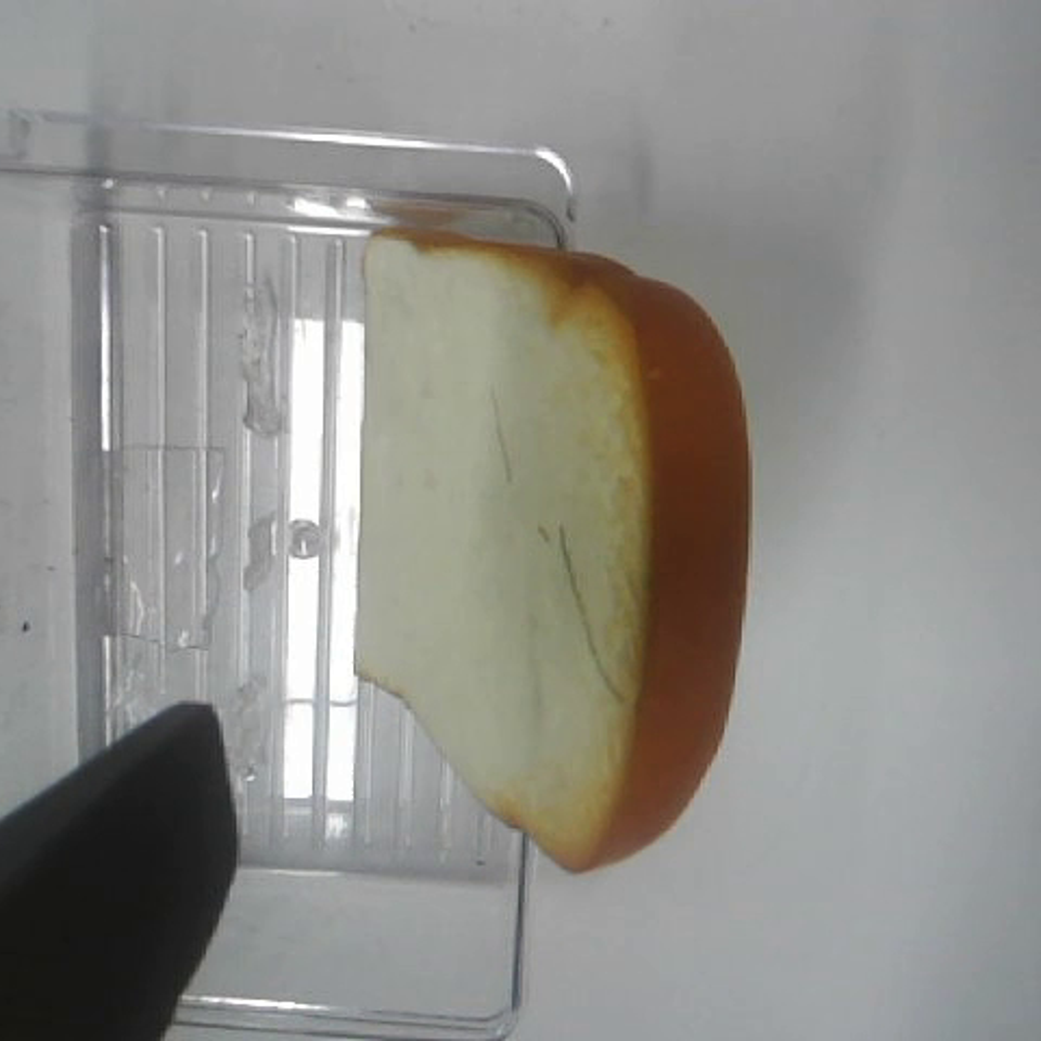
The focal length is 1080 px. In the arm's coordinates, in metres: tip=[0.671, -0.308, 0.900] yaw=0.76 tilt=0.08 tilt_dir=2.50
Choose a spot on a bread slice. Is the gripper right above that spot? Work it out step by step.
Bread slice: pixel (554, 499)
Where the gripper would land: (623, 627)
Offset right in the image: about -0.012 m
Offset up in the image: about 0.010 m
Image right, in the arm's axes = (cos(yaw), sin(yaw)) = (cos(0.76), sin(0.76)) = (0.725, 0.689)
Image up, in the arm's axes = (-sin(yaw), cos(yaw)) = (-0.689, 0.725)
Move = offset right * image right + offset up * image up = -0.012 * (0.725, 0.689) + 0.010 * (-0.689, 0.725) = (-0.016, -0.001) m
New position = tip + move = (0.671, -0.308) + (-0.016, -0.001) = (0.655, -0.309) m
Distance to move = sqrt((-0.016)^2 + (-0.001)^2) = 0.016 m
Lined up (within 0.02 m)? 0.016 < 0.02, so yes
